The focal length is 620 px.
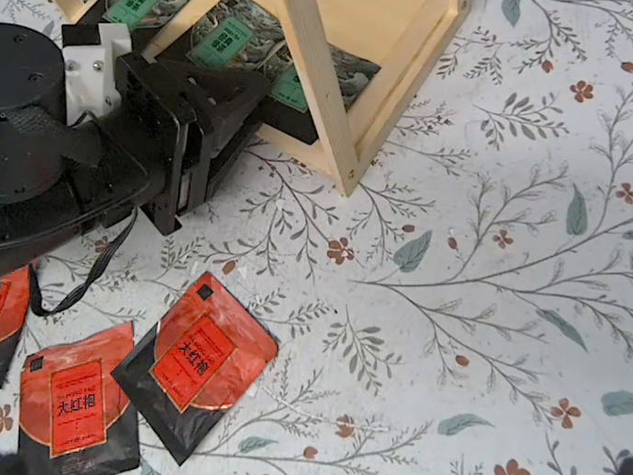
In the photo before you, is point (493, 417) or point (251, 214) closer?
point (493, 417)

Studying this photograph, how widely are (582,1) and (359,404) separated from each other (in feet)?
1.09

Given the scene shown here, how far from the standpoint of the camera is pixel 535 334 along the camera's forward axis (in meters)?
0.39

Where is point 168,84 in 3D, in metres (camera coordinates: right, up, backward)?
(-0.090, 0.088, -0.371)

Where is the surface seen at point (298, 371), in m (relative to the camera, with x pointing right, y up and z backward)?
(-0.011, -0.077, -0.416)

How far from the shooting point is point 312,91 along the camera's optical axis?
333 millimetres

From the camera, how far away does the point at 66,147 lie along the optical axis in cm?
31.6

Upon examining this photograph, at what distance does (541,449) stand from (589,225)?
0.14 meters

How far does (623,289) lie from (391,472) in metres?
0.18

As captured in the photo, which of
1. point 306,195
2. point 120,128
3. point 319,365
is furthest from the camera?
point 306,195

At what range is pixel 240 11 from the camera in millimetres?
500

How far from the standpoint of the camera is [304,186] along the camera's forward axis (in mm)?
462

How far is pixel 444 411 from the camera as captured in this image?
15.34 inches

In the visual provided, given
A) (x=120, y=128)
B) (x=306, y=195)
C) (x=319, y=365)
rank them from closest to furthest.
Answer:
(x=120, y=128) → (x=319, y=365) → (x=306, y=195)

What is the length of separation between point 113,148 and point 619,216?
325 millimetres

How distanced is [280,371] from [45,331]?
6.96 inches

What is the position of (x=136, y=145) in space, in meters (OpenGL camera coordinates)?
(-0.110, 0.054, -0.376)

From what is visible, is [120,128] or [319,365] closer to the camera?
[120,128]

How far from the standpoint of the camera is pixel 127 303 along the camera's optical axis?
1.502ft

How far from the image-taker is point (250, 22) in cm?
49.4

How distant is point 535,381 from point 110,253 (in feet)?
0.99

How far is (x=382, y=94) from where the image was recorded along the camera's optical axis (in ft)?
1.48
